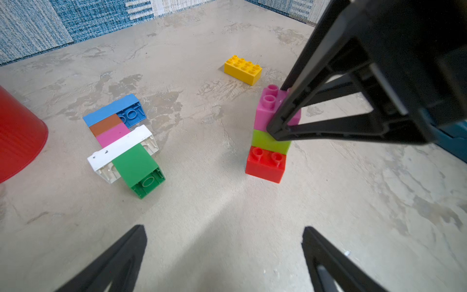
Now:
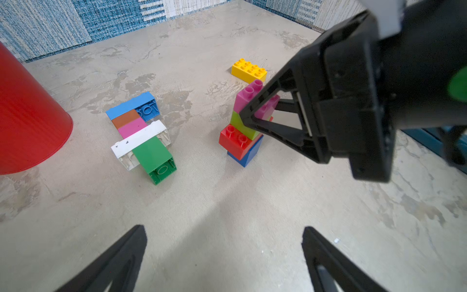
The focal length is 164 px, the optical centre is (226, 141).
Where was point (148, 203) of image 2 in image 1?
[132, 221]
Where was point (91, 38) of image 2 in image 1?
[73, 39]
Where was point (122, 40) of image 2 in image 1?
[107, 39]
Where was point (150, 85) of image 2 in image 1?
[136, 87]
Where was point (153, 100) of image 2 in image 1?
[138, 103]
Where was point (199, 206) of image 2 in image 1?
[191, 221]
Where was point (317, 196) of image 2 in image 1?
[323, 202]
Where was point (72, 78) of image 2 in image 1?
[50, 82]
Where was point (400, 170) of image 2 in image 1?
[409, 169]
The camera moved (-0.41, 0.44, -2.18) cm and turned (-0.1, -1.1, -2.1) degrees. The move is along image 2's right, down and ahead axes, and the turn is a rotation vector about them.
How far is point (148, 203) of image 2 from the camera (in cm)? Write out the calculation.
In image 1: (132, 221)
Lens distortion: small, but non-square pixels can throw off triangulation
Depth by eye ≈ 18.7 cm
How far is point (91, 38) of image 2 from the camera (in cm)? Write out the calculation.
In image 1: (73, 39)
Lens distortion: small, but non-square pixels can throw off triangulation
Depth by eye ≈ 39.3 cm
